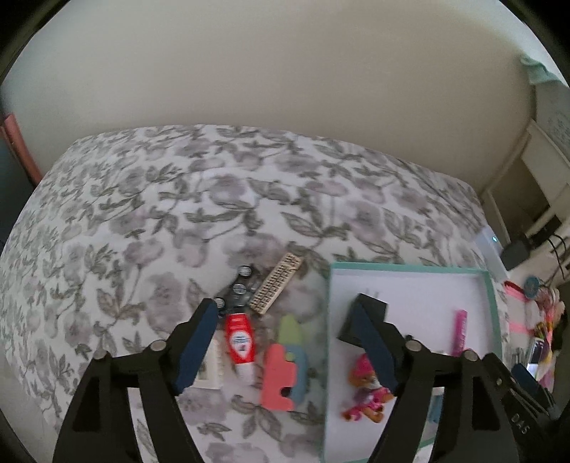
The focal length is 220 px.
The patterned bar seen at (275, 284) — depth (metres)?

0.238 metres

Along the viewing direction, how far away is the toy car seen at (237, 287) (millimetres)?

217 millimetres

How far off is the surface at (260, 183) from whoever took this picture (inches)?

12.2 inches

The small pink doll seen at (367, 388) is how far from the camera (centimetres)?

17.9 centimetres

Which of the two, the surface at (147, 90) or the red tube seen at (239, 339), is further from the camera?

the surface at (147, 90)

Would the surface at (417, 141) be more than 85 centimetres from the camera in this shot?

no

